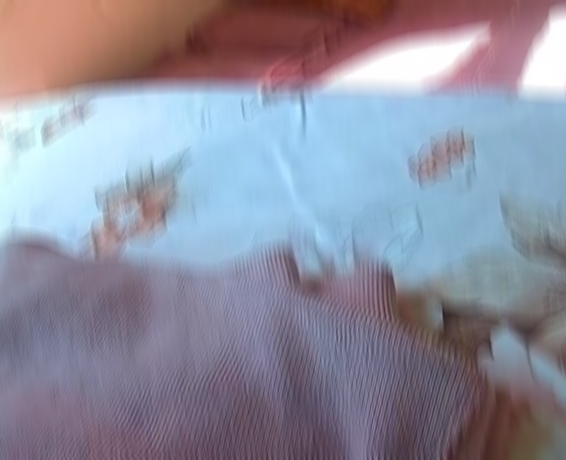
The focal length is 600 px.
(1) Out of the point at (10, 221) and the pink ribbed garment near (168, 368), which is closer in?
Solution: The pink ribbed garment near (168, 368)
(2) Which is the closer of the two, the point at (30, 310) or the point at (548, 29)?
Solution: The point at (30, 310)
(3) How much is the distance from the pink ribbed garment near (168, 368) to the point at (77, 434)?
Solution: 0.032 metres
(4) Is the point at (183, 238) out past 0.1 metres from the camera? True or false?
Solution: True
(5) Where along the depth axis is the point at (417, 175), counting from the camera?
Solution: 0.275 metres
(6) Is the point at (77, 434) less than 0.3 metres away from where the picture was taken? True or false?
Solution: True
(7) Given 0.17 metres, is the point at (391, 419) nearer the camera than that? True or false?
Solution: True
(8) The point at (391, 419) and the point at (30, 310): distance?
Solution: 0.134 metres
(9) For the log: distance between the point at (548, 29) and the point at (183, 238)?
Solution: 1.154 metres
